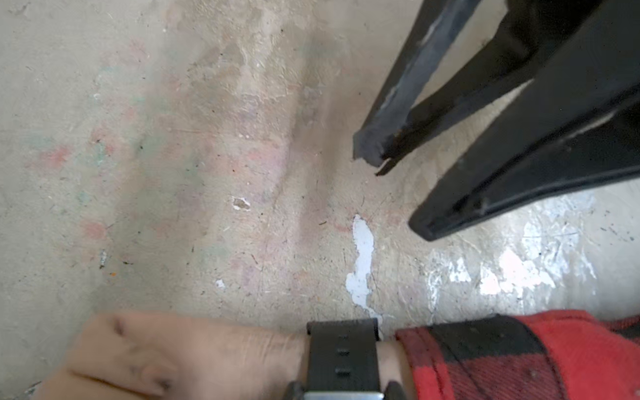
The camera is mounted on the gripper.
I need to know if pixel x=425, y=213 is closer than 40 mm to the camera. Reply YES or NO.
NO.
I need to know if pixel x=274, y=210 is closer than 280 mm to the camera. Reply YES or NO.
YES.
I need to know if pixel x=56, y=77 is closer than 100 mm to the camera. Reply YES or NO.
NO.
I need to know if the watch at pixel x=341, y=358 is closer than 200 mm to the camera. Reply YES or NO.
YES.
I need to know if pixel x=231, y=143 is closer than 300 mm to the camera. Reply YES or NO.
YES.
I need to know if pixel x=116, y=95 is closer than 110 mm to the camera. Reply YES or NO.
NO.
